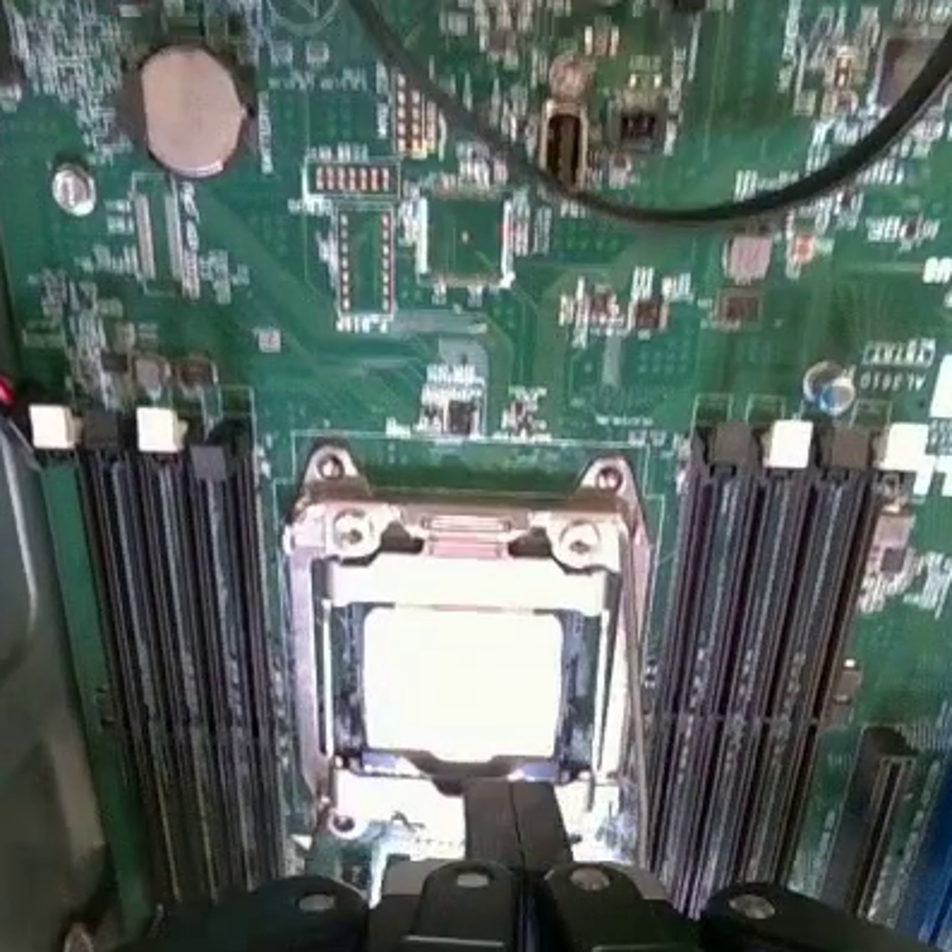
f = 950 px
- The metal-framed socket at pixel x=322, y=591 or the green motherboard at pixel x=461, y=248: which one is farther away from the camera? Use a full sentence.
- Of the metal-framed socket at pixel x=322, y=591 and the green motherboard at pixel x=461, y=248, the one with the larger depth is the metal-framed socket.
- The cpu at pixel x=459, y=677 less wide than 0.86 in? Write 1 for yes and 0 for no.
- 0
